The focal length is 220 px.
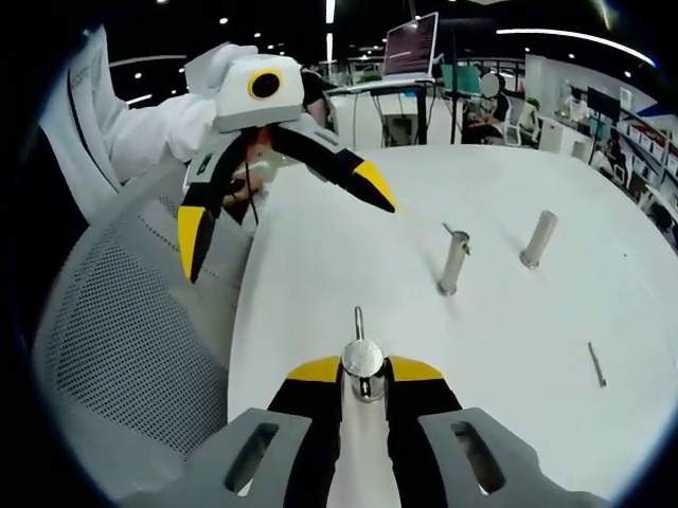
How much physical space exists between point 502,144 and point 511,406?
2.548 metres

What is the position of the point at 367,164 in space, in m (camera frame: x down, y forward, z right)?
(-0.083, 0.185, 0.013)

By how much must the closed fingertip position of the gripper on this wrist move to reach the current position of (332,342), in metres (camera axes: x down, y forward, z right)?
(0.005, 0.048, -0.020)

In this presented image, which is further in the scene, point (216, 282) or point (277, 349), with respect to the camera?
point (216, 282)

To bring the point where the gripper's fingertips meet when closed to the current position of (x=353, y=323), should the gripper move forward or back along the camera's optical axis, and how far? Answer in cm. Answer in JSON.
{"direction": "forward", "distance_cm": 5.8}

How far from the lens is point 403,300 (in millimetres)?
194

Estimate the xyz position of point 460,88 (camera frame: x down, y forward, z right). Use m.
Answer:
(-1.325, 1.221, 0.836)

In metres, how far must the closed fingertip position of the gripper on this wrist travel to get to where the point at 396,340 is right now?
0.053

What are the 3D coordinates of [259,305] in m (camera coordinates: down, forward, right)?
(0.045, 0.208, -0.092)

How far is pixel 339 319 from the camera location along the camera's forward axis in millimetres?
189

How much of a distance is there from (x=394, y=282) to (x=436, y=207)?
14.6 cm

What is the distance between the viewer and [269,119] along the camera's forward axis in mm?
159

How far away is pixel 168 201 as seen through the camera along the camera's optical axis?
0.185m

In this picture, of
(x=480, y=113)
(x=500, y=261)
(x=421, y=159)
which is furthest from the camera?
(x=480, y=113)

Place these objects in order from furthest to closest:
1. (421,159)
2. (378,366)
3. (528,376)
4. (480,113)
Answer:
(480,113) > (421,159) > (528,376) > (378,366)

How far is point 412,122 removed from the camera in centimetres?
210.9

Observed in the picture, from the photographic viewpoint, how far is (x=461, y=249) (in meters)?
0.154

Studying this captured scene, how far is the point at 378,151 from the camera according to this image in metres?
0.488

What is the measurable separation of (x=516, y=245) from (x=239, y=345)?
32.0 centimetres

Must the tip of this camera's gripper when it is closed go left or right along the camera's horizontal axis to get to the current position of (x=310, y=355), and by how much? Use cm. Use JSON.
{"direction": "left", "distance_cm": 3.7}

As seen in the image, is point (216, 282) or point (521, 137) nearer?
point (216, 282)

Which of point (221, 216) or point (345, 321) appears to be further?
point (221, 216)

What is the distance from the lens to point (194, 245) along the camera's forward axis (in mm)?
116

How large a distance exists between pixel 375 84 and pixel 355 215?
0.429m

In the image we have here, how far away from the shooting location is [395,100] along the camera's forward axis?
159.7 centimetres

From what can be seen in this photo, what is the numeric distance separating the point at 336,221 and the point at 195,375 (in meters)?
0.244

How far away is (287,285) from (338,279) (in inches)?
2.08
